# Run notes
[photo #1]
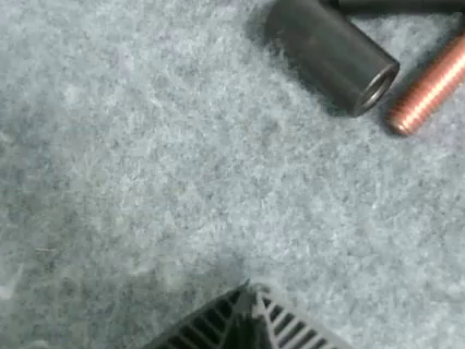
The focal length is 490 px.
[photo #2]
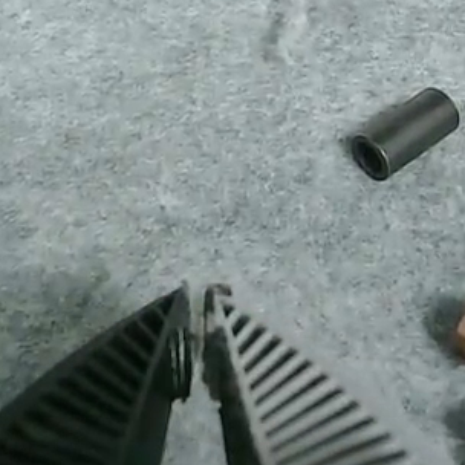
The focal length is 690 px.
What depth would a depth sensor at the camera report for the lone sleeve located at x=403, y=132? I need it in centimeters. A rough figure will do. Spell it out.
twenty-three centimetres
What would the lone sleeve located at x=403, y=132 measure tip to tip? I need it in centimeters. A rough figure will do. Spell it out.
four centimetres
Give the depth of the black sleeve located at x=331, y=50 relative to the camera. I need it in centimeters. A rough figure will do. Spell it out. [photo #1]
twelve centimetres
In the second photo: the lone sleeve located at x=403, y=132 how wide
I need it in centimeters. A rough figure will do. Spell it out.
two centimetres
